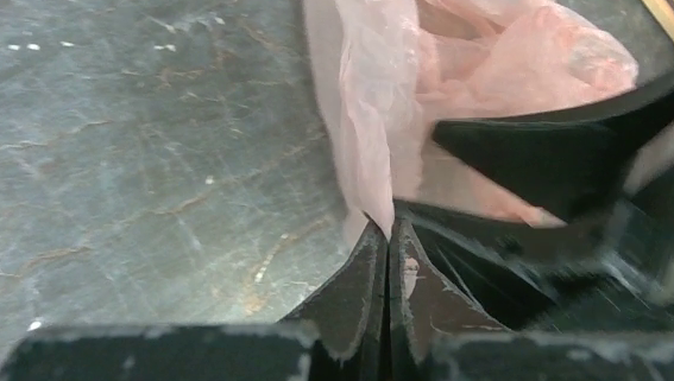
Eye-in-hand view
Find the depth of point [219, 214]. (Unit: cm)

30.2 centimeters or so.

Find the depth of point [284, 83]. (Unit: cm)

31.3 centimeters or so.

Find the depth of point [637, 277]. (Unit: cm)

13.1 centimeters or so.

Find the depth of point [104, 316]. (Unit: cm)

27.8 centimeters or so.

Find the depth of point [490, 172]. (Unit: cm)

24.1 centimeters or so.

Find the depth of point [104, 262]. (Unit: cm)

27.6 centimeters or so.

